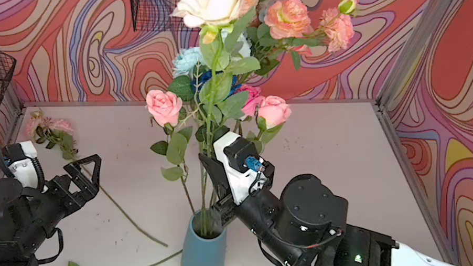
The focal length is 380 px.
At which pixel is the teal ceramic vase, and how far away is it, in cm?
(202, 263), 89.1 cm
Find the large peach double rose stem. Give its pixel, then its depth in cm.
(288, 25), 66.7 cm
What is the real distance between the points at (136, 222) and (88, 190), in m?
0.388
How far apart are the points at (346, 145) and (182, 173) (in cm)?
66.7
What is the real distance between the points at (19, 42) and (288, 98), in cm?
85.0
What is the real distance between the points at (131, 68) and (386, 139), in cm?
80.7
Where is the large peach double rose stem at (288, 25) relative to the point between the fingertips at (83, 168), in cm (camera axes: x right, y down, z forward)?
36.6, -25.0, -3.6
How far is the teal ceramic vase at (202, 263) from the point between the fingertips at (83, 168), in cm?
37.7
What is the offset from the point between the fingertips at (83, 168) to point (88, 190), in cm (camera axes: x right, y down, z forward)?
3.4, 2.9, -9.5
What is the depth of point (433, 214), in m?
1.041
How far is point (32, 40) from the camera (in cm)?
109.8
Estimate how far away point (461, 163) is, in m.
0.936
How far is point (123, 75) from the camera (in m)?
1.207
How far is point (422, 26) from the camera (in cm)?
106.2
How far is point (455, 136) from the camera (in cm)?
95.8
